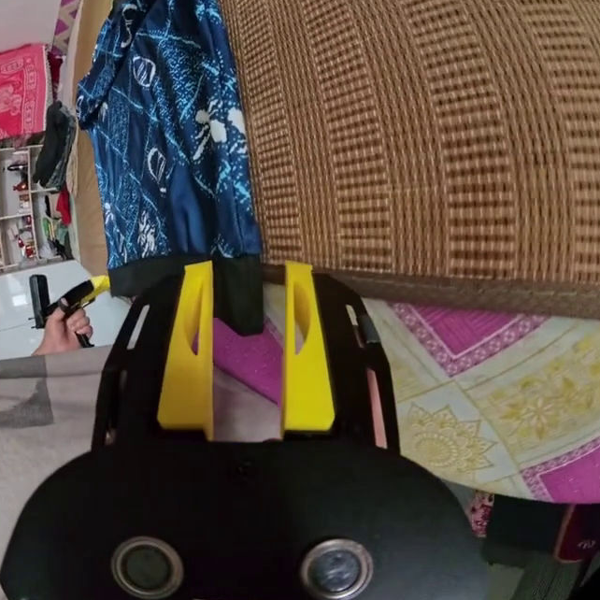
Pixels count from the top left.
Question: From where the camera is, is point x=424, y=355 the more distant one compared to point x=239, y=397? Answer yes or no.
Answer: No

Question: Which is the closer of the two, point x=347, y=219 or point x=464, y=277?
Answer: Point x=464, y=277

Question: Does the camera see point x=434, y=323 at a greater distance than point x=62, y=60? Answer yes or no.
Answer: No

Question: How far is point x=380, y=50 from where the picture was taken in metres?
Answer: 0.097 metres

Question: Q: distance between point x=380, y=50 and point x=464, y=277 in metres?
Answer: 0.123 metres

Question: How far apart are point x=239, y=397 and point x=434, y=323 in real space, point to point in metres?
Answer: 0.216 metres

